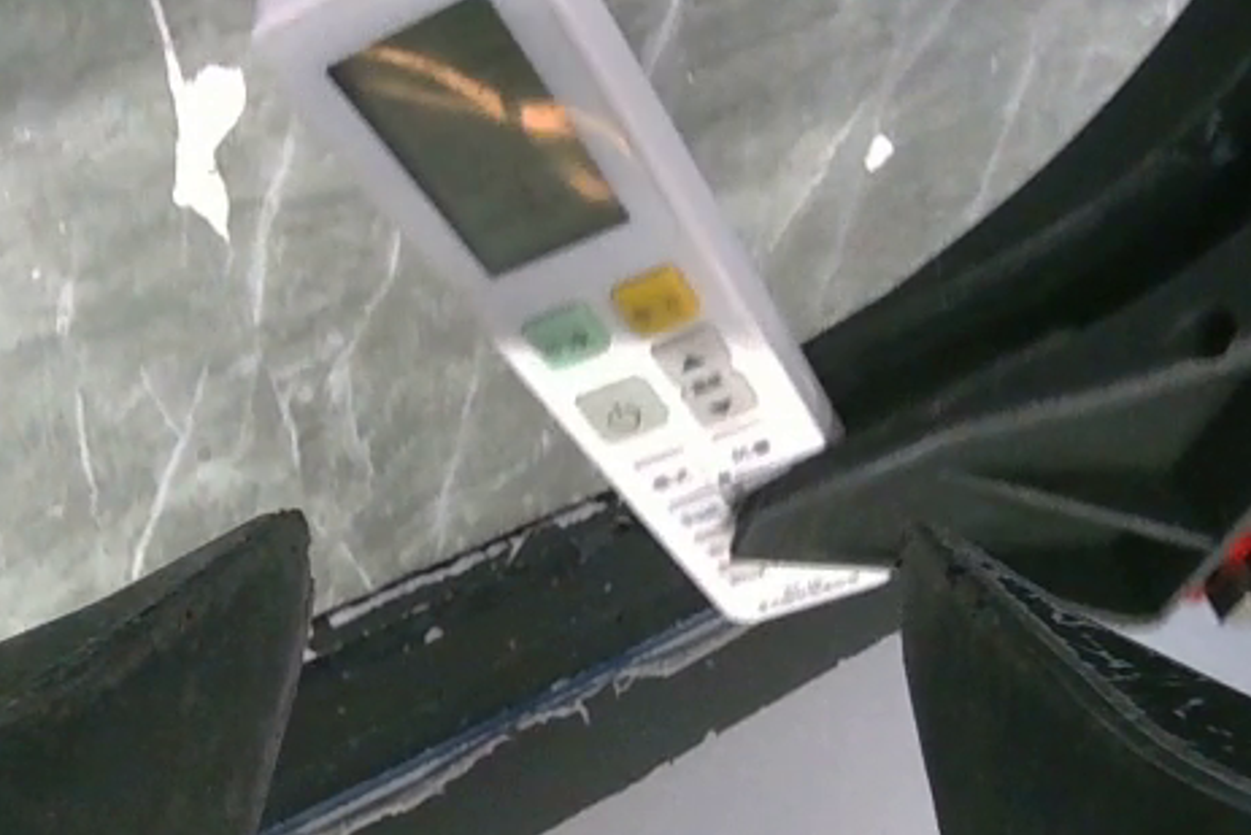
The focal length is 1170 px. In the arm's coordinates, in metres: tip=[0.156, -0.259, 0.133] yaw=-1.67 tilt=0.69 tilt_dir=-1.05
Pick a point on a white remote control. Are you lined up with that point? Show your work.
White remote control: pixel (439, 44)
Spot straight below the gripper: (285, 242)
Error right in the image ≈ -0.008 m (as if seen from straight overhead; perspective puts the point's pixel right of the landing spot)
Error up in the image ≈ 0.060 m
Image right, in the arm's axes = (cos(yaw), sin(yaw)) = (cos(-1.67), sin(-1.67)) = (-0.099, -0.995)
Image up, in the arm's axes = (-sin(yaw), cos(yaw)) = (0.995, -0.099)
Move = error right × image right + error up × image up = -0.008 × (-0.099, -0.995) + 0.060 × (0.995, -0.099) = (0.060, 0.002) m
Target = tip + move = (0.156, -0.259) + (0.060, 0.002) = (0.216, -0.257) m
Length of the move = √(0.060² + 0.002²) = 0.060 m
Lined up (within 0.02 m)? 0.060 ≥ 0.02, so no
